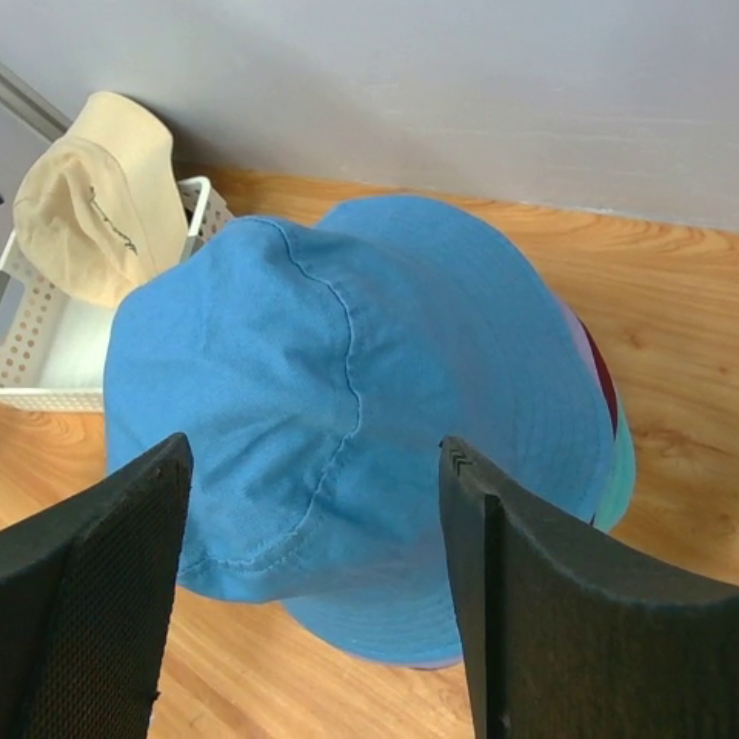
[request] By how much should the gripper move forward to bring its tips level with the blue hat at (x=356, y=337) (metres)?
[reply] 0.07
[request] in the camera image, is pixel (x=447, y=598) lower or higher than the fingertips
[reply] lower
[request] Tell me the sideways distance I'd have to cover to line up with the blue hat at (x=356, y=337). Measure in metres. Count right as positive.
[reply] +0.01
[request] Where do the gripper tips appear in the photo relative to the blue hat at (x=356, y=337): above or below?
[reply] below
